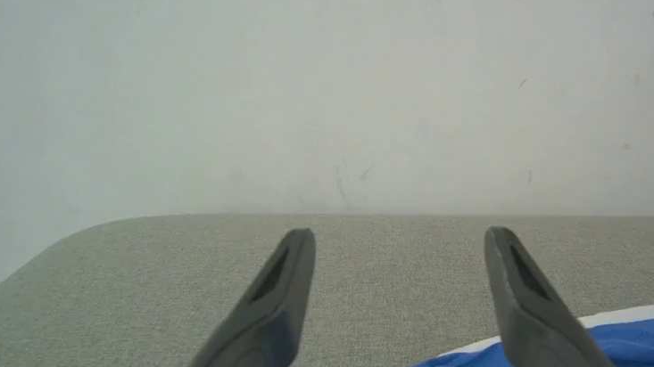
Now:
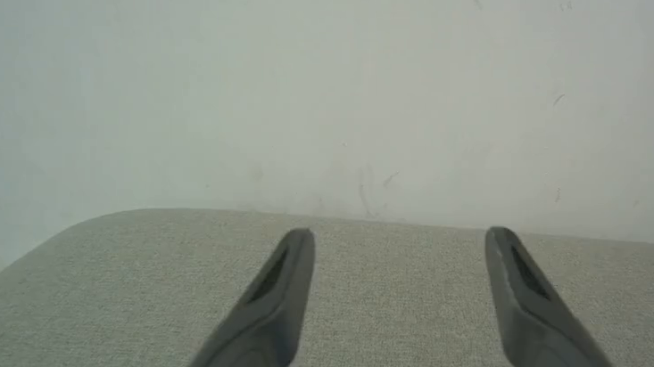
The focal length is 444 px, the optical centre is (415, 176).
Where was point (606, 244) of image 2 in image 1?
[571, 220]
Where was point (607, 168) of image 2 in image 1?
[574, 147]
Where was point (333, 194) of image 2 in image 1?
[312, 191]
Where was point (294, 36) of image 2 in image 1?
[261, 40]
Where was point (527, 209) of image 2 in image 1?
[501, 192]
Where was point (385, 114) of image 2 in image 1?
[356, 110]
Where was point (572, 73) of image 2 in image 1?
[532, 58]
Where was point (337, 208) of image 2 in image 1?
[318, 204]
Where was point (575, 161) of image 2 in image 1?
[543, 143]
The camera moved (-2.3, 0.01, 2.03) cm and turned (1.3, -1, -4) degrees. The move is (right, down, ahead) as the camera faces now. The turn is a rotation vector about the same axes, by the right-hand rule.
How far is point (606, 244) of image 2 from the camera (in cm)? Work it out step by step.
Match in image 1: (571, 220)
Lens distortion: small
Corrected for the turn = (571, 220) rotated by (-1.3, 1, 4) degrees = (576, 242)
Shift in x = 576 − 606 = -30 px
Pixels from centre = 576 − 415 = 161 px
Depth = (focal length × move right − pixels from centre × move ahead) / shift = (444 × (-2.3) − 161 × 2.03) / (-30) = (-1021.2 − 326.83) / (-30) = -1348.03 / (-30) = 44.9 cm
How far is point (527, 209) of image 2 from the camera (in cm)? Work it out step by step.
Match in image 1: (501, 192)
Lens distortion: small
Corrected for the turn = (501, 192) rotated by (-1.3, 1, 4) degrees = (507, 208)
Shift in x = 507 − 527 = -20 px
Pixels from centre = 507 − 415 = 92 px
Depth = (focal length × move right − pixels from centre × move ahead) / shift = (444 × (-2.3) − 92 × 2.03) / (-20) = (-1021.2 − 186.76) / (-20) = -1207.96 / (-20) = 60.4 cm
